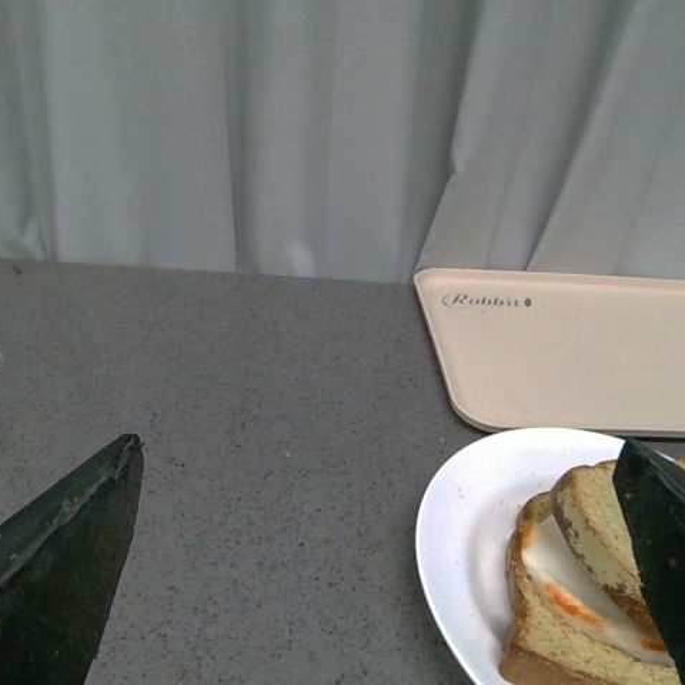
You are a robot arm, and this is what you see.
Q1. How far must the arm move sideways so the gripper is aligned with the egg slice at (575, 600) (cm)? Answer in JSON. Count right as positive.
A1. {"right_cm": 11.7}

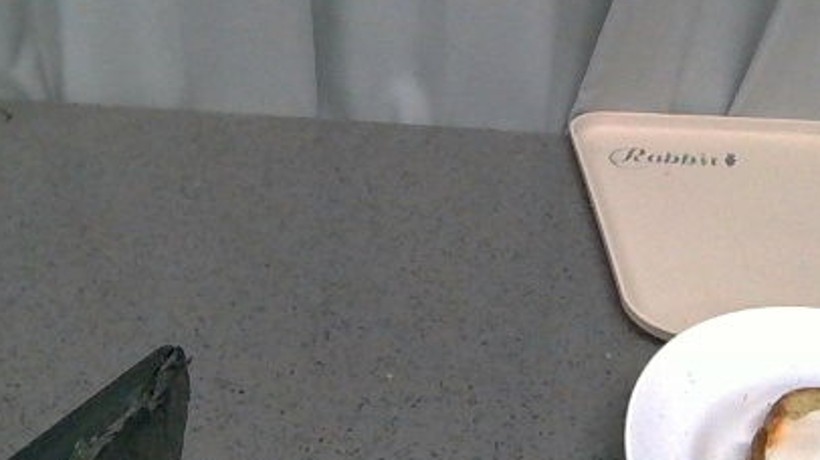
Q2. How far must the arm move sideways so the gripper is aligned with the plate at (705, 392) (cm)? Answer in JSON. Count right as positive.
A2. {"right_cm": 11.6}

